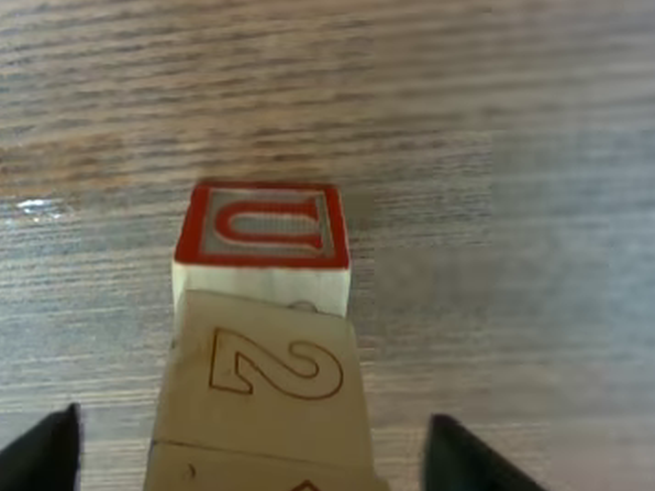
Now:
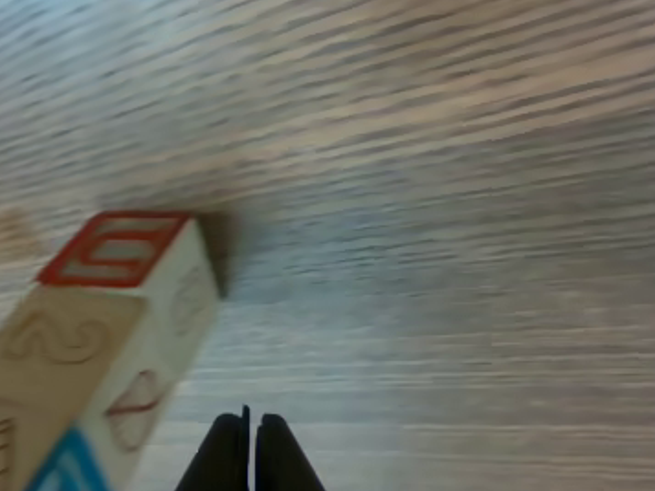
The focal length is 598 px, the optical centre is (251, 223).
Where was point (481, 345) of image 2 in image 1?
[626, 334]
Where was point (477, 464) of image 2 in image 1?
[554, 459]
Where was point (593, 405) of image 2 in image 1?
out of view
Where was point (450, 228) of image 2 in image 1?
out of view
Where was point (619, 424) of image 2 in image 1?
out of view
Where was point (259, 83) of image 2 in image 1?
[551, 16]
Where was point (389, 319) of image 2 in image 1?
[548, 306]
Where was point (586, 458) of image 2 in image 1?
out of view
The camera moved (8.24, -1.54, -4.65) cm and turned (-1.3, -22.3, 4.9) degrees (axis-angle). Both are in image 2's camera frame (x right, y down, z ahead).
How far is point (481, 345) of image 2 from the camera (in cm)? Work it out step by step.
Match in image 1: (626, 334)
Lens distortion: small
Corrected for the turn = (626, 334) rotated by (1.3, 22.3, -4.9) degrees = (1096, 307)
Disparity in x = 1096 - 481 = 615 px
Pixels from centre = 1096 - 251 = 845 px
Depth = (focal length × move right - pixels from centre × move ahead) / disparity = (598 × 8.24 - 845 × (-4.65)) / 615 = (4927.52 - (-3929.25)) / 615 = 8856.77 / 615 = 14.4 cm
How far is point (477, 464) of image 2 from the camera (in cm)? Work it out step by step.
Match in image 1: (554, 459)
Lens distortion: small
Corrected for the turn = (554, 459) rotated by (1.3, 22.3, -4.9) degrees = (967, 479)
Disparity in x = 967 - 477 = 490 px
Pixels from centre = 967 - 251 = 716 px
Depth = (focal length × move right - pixels from centre × move ahead) / disparity = (598 × 8.24 - 716 × (-4.65)) / 490 = (4927.52 - (-3329.4)) / 490 = 8256.92 / 490 = 16.9 cm
